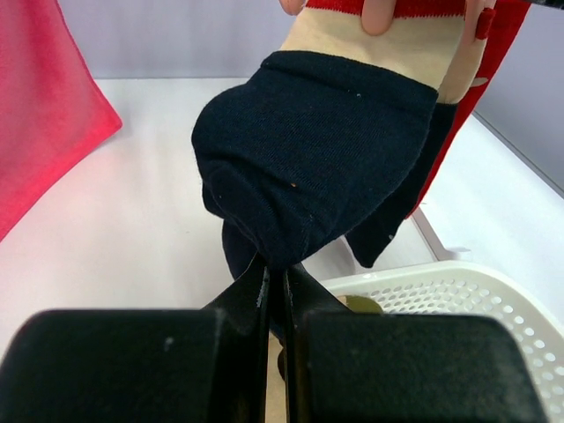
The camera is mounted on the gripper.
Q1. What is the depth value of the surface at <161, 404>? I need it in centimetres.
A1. 2.9 centimetres

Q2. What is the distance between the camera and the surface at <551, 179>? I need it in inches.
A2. 26.6 inches

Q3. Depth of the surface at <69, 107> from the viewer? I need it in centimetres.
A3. 39.6 centimetres

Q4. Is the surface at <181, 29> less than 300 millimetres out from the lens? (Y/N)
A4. N

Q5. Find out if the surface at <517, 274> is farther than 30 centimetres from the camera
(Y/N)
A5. Y

